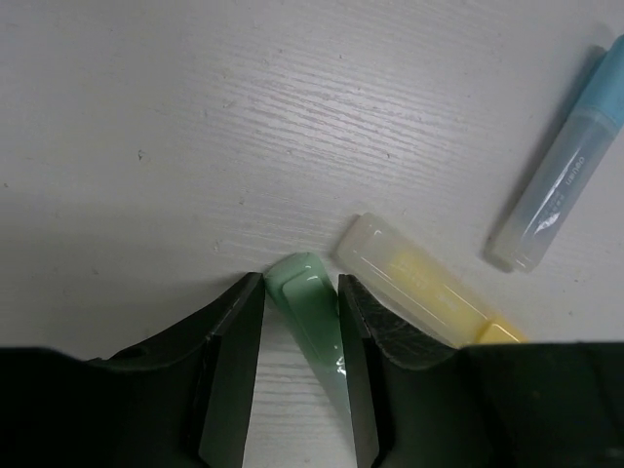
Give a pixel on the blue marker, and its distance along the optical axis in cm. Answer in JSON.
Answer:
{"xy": [561, 171], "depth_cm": 17.0}

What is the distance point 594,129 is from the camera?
169 mm

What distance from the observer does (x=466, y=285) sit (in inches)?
6.97

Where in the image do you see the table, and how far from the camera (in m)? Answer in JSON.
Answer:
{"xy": [195, 117], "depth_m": 0.139}

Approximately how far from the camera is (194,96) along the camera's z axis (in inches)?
5.45

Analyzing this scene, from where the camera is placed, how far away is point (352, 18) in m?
0.150

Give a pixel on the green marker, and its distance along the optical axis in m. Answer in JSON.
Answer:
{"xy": [307, 302], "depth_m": 0.149}

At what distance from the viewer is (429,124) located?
0.539 ft

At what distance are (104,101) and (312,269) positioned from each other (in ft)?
0.313

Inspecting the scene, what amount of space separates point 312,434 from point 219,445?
94 mm

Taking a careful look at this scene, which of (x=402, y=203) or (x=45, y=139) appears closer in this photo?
(x=45, y=139)

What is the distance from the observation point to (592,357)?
0.033 metres

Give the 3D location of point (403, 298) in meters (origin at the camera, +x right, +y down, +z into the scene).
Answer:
(0.038, 0.026, 0.165)

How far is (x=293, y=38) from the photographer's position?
5.71 inches

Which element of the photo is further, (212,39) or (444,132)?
(444,132)

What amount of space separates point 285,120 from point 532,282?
0.474ft

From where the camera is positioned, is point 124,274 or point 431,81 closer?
point 124,274

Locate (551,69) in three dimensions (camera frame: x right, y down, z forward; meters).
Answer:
(0.111, -0.080, 0.177)

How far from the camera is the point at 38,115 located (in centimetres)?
12.7

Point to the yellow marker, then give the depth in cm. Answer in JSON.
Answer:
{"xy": [419, 288], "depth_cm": 16.1}

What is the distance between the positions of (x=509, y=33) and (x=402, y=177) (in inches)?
3.25
